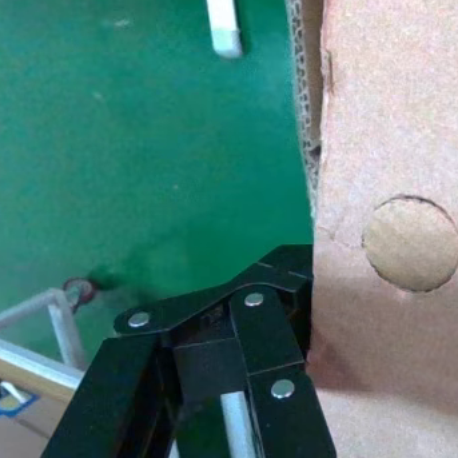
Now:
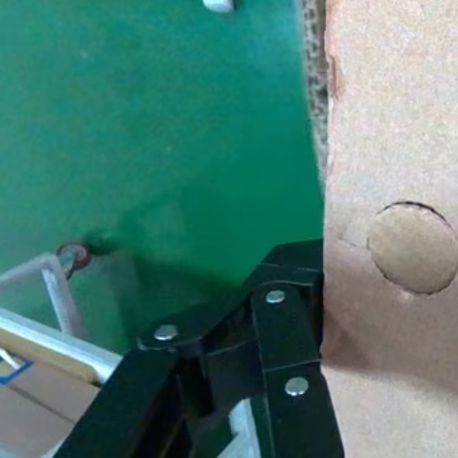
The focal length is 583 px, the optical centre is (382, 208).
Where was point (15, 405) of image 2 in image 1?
[21, 438]
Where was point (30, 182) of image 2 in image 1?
[37, 218]
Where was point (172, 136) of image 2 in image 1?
[179, 174]
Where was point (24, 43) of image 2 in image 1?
[38, 85]
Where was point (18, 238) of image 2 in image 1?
[22, 273]
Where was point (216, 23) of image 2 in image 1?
[226, 68]
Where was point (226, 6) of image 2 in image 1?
[235, 52]
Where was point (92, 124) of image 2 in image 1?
[101, 162]
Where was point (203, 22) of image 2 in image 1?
[213, 66]
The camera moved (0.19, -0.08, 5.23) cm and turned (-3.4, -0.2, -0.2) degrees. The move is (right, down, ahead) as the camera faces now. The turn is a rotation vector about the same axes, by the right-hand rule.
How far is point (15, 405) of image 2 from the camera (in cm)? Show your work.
Match in image 1: (21, 438)
Lens distortion: small
Corrected for the turn = (21, 438) rotated by (3.4, 0.2, 0.2) degrees = (31, 397)
Parallax in x = 31 - 15 = 16 px
Pixels from centre = 31 - 382 = -351 px
Depth = (focal length * move right - pixels from centre * move ahead) / parallax = (583 * 0.19 - (-351) * 5.23) / 16 = (110.77 - (-1835.73)) / 16 = 1946.5 / 16 = 121.7 cm
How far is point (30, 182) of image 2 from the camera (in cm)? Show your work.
Match in image 1: (37, 218)
Lens distortion: small
Corrected for the turn = (37, 218) rotated by (3.4, 0.2, 0.2) degrees = (39, 182)
Parallax in x = 39 - 30 = 9 px, too small to triangulate
Depth ~ 188.4 cm
